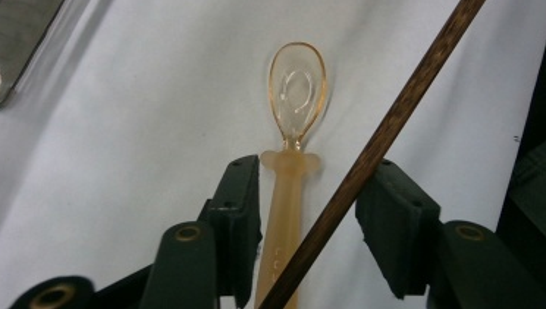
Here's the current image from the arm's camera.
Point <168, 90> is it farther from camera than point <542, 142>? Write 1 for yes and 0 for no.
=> 0
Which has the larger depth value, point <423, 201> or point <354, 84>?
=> Point <354, 84>.
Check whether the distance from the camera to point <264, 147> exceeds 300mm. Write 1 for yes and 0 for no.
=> 0
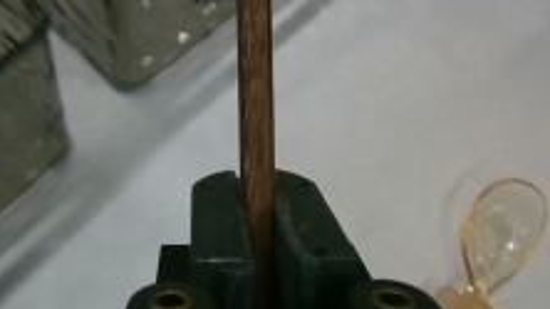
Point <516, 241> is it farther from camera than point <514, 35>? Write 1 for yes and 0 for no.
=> 0
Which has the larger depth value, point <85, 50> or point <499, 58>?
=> Point <499, 58>.
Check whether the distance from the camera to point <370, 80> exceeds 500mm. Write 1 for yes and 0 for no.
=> 0
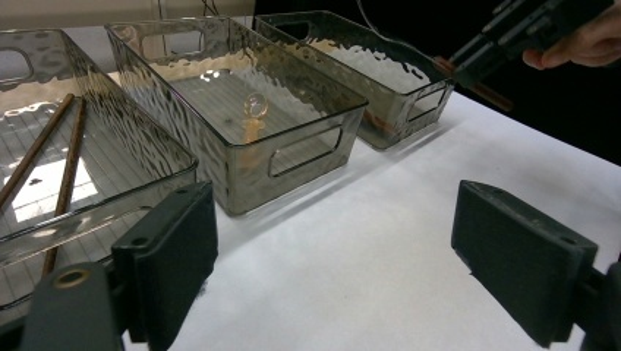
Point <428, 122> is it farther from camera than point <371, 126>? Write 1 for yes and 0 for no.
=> 1
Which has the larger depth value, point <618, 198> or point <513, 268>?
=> Point <618, 198>.
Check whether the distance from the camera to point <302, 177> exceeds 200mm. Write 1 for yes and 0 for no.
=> 1
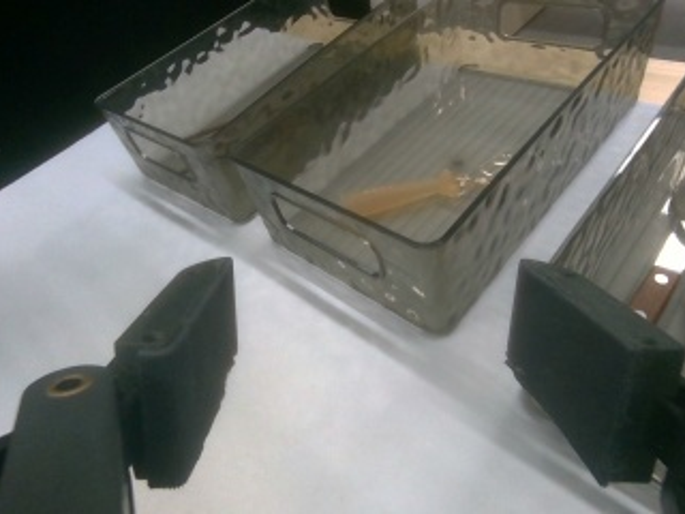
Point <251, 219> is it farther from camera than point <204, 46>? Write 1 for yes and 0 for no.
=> 0
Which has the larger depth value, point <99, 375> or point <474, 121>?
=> Point <474, 121>.
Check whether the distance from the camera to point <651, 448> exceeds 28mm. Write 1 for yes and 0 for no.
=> 1
